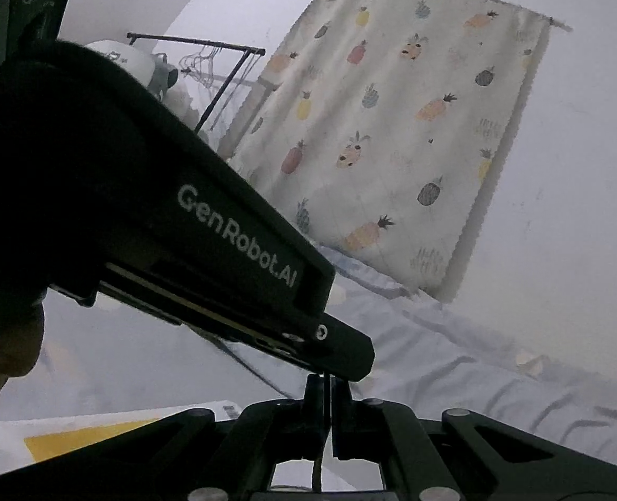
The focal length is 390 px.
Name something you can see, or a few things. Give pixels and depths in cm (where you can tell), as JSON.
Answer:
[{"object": "pineapple curtain", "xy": [390, 133], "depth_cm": 144.5}, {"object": "thin dark lace", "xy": [316, 471]}]

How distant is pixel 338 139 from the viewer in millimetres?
1512

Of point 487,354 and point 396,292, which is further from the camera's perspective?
point 396,292

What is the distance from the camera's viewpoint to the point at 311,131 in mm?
1560

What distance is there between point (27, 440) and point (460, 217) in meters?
1.323

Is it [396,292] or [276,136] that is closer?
[396,292]

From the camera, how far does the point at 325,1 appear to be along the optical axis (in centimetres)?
173.2

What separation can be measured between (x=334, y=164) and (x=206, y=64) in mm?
832

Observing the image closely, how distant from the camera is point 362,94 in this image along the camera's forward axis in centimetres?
152.7

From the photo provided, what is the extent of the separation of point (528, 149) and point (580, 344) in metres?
0.724

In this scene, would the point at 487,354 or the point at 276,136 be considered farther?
the point at 276,136

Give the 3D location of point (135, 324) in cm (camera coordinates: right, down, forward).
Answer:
(-26.6, 10.9, 55.5)

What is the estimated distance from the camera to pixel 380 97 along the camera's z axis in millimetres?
1497

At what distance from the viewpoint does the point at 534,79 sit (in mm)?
1309

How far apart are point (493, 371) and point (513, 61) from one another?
127.7cm

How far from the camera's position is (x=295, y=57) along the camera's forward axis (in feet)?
5.566

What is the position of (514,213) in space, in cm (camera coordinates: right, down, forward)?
(71.5, -14.3, 124.0)

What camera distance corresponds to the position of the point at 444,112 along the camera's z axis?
1.393 metres
